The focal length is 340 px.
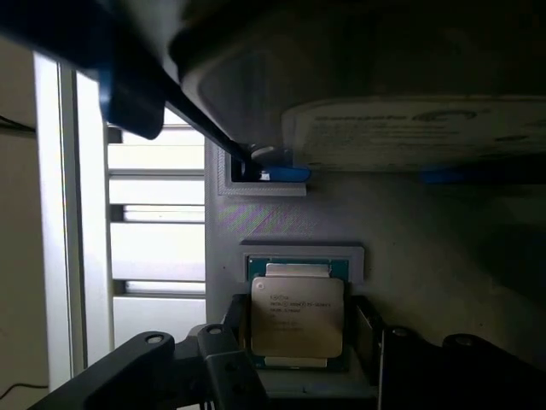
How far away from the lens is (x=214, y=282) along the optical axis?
162mm

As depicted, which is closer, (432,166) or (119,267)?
(432,166)

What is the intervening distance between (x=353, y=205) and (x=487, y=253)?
0.067 metres

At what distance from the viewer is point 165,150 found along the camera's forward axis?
0.167m

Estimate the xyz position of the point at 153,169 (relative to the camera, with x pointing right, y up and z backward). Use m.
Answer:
(-0.060, 0.020, -0.168)

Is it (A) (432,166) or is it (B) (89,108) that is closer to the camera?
(A) (432,166)

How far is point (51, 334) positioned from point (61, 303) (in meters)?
0.017

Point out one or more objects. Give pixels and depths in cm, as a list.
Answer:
- blue bracket [442,176]: 14.4 cm
- cpu [297,316]: 14.5 cm

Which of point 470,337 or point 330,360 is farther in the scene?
point 330,360

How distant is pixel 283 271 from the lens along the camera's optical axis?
0.148m

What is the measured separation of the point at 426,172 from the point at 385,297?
0.061 m

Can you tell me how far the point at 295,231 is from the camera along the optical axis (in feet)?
0.520

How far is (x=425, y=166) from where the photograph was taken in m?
0.130

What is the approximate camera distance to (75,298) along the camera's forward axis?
0.174 m

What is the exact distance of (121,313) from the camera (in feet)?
0.571

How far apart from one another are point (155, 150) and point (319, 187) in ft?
0.273

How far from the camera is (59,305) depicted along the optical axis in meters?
0.172

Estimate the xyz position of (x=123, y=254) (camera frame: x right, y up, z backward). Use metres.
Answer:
(-0.077, -0.024, -0.172)
